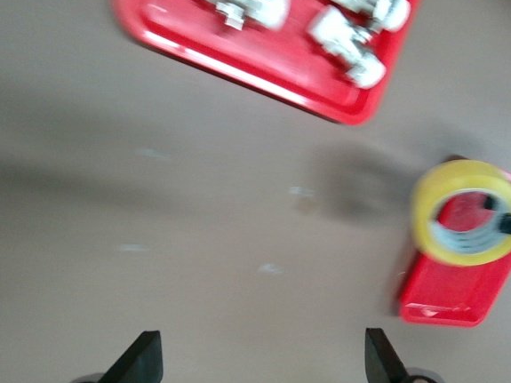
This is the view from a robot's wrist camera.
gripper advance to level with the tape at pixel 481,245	27.6 cm
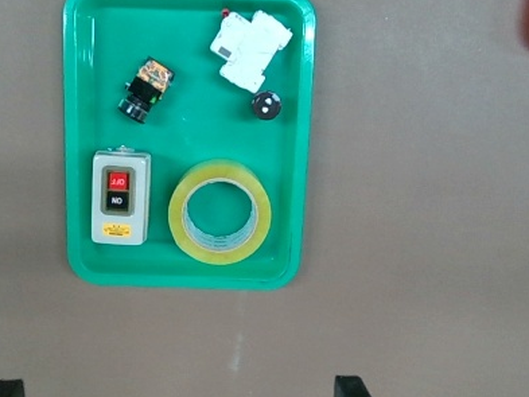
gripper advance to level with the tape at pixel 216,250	40.6 cm
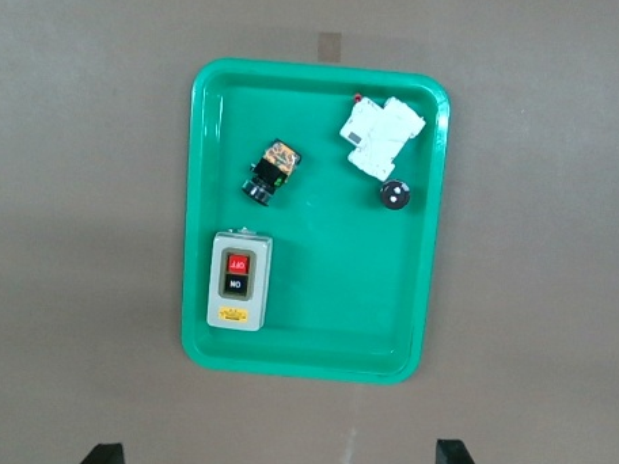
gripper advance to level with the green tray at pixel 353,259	42.4 cm
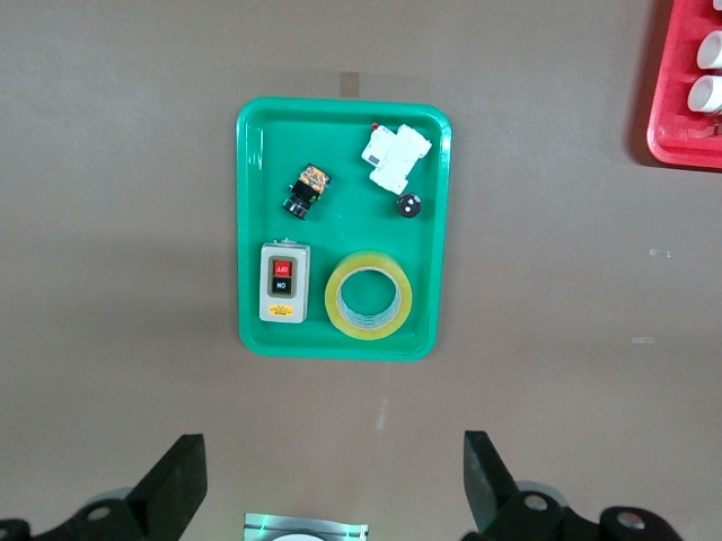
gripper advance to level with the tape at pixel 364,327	40.1 cm
